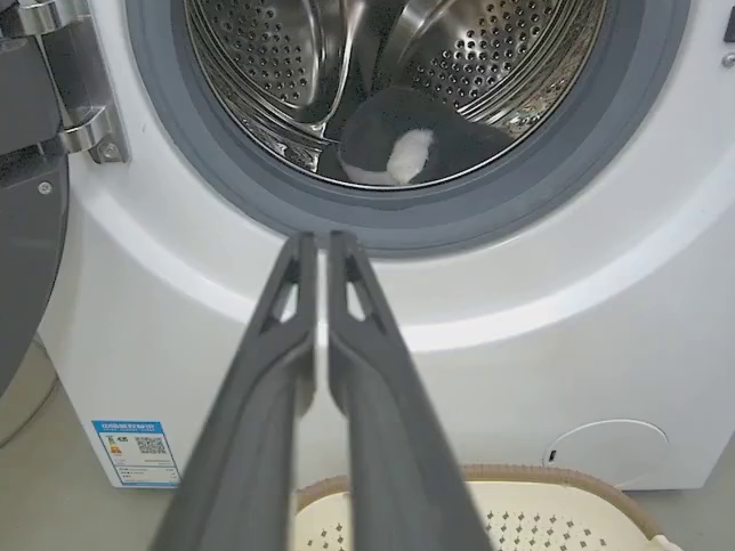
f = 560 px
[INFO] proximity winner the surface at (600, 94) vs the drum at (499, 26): the surface at (600, 94)
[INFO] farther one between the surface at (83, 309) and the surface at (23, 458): the surface at (23, 458)
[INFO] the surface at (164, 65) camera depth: 33.9 cm
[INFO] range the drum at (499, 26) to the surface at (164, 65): 50.4 cm
